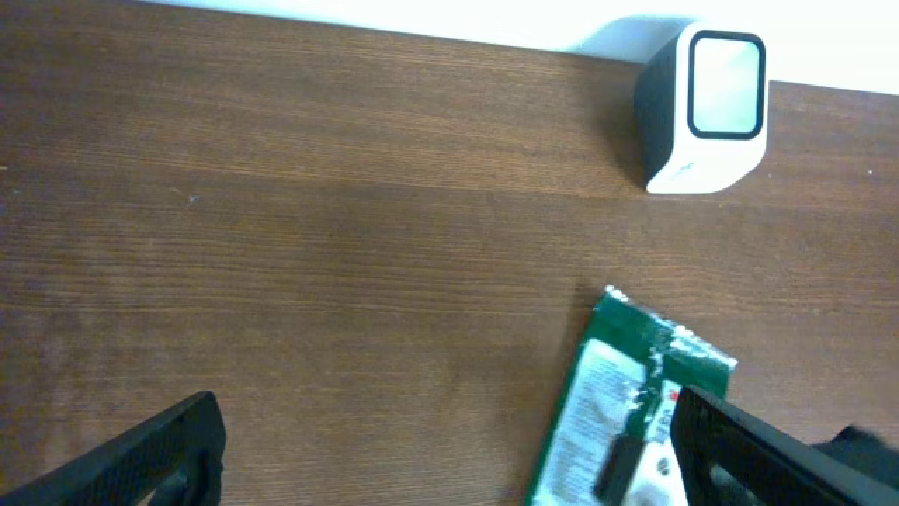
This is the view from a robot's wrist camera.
From the hand's current position, the crinkled packet is to the right.
The crinkled packet lies ahead of the gripper tips, along the gripper axis, by 0.172 metres.
